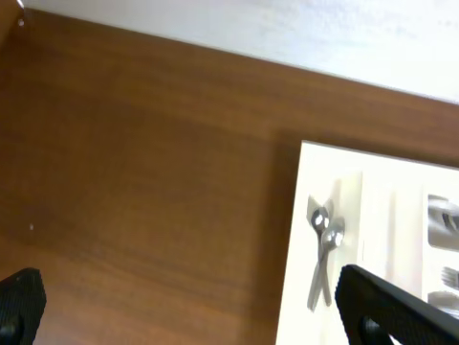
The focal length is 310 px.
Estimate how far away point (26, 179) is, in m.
0.514
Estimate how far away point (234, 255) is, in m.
0.463
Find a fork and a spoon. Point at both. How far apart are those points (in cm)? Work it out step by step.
Fork: at (458, 281), depth ≈ 43.2 cm
Spoon: at (333, 234), depth ≈ 45.5 cm
Difference in the image plane ≈ 17.8 cm
Depth difference = 45.5 − 43.2 = 2.3 cm
Distance = √(difference in the image plane² + depth difference²) = √(17.8² + 2.3²) = 17.9 cm
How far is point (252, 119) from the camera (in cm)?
52.6
